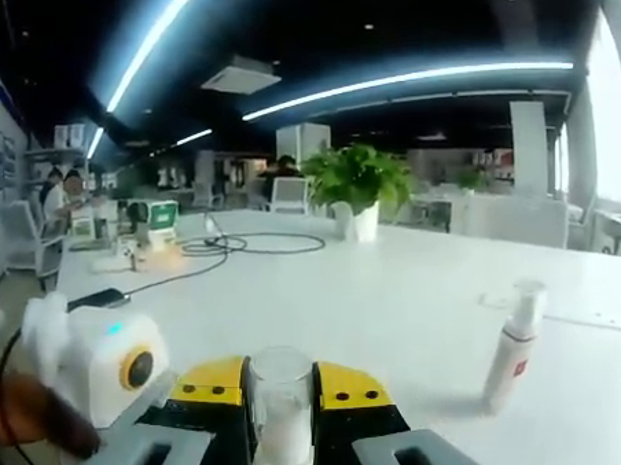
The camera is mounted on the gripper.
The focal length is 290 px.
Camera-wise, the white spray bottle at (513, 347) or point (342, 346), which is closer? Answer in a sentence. The nearer to the camera, of the white spray bottle at (513, 347) and point (342, 346), is the white spray bottle at (513, 347).
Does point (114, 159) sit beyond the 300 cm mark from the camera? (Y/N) Y
